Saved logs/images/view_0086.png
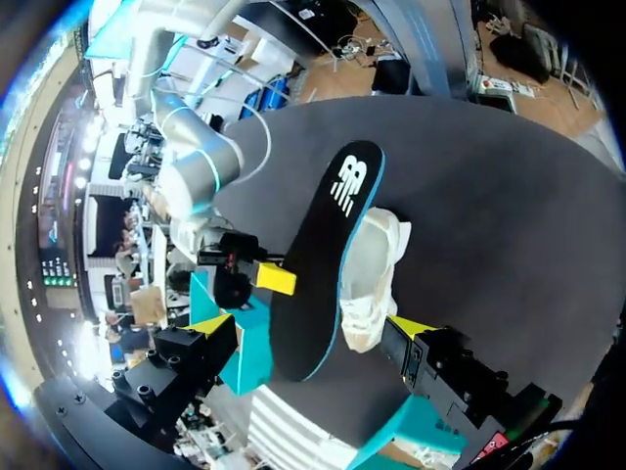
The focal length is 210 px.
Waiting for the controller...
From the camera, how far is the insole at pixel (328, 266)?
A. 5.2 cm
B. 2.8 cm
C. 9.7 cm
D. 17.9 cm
D.
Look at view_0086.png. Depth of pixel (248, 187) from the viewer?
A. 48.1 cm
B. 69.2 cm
B.
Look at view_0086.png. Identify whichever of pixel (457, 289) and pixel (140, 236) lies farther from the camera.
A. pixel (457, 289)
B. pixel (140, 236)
B.
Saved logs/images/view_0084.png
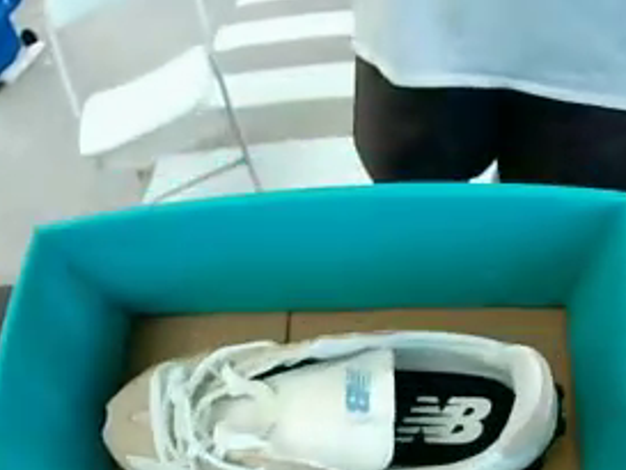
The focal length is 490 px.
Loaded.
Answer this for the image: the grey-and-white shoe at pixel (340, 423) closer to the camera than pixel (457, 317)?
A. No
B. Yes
B.
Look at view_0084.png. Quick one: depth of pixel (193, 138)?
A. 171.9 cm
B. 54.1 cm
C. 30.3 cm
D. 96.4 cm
A.
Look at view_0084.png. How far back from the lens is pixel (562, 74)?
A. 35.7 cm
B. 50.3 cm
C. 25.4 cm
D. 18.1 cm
A.
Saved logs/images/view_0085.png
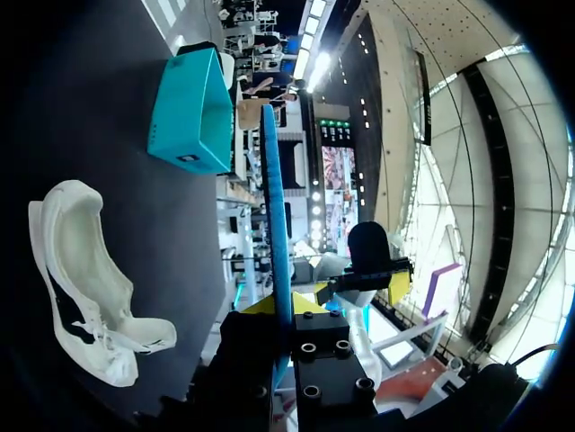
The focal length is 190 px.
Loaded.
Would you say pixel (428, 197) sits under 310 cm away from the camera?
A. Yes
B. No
B.
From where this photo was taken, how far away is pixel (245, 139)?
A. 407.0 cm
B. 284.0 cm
B.
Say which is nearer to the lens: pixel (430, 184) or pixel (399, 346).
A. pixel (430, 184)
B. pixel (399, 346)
B.
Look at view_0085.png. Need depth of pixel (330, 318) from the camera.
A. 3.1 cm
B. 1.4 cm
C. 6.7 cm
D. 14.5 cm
C.
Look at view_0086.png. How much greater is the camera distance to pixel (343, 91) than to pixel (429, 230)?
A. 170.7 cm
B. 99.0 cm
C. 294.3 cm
B.
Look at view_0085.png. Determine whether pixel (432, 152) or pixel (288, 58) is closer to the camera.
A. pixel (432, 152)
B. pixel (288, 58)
A.
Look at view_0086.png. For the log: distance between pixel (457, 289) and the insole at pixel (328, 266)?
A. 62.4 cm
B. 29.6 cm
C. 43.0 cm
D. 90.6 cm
B.
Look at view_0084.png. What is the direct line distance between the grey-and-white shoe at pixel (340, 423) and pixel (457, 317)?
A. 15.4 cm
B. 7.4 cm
A.
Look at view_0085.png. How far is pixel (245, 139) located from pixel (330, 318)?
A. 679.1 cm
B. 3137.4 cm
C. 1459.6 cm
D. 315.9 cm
D.
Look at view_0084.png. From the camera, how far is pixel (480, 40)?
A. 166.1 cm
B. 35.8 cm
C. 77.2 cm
B.
